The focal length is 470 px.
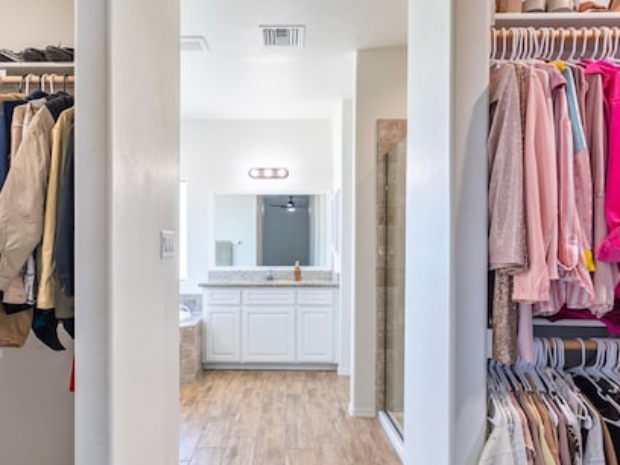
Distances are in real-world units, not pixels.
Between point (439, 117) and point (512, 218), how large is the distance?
1.35 ft

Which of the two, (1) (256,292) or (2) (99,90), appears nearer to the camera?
(2) (99,90)

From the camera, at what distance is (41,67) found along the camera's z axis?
193cm

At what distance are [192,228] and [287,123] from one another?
1550 millimetres

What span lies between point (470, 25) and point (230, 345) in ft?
12.8

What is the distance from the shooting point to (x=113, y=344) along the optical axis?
137cm

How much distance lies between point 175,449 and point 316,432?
122cm

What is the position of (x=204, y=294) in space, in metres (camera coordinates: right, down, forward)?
(-1.08, 0.63, 4.68)

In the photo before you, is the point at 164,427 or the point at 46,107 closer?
the point at 46,107

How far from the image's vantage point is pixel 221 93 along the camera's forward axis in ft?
14.1

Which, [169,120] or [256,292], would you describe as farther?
[256,292]

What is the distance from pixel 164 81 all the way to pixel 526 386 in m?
1.79

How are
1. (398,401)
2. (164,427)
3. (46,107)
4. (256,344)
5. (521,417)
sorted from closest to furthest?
(521,417) → (46,107) → (164,427) → (398,401) → (256,344)

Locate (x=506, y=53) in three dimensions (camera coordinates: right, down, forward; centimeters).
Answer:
(60, -55, 154)

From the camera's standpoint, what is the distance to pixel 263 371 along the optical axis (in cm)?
466

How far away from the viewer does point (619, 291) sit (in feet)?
4.45

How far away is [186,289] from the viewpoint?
5.07 m

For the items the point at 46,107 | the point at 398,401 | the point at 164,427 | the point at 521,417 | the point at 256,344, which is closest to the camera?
the point at 521,417

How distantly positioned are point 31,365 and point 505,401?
201 centimetres

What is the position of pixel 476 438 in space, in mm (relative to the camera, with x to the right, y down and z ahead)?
(474, 593, 1354)

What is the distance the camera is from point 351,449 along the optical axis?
9.36ft

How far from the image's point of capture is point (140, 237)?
5.41 feet

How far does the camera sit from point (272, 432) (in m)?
3.06
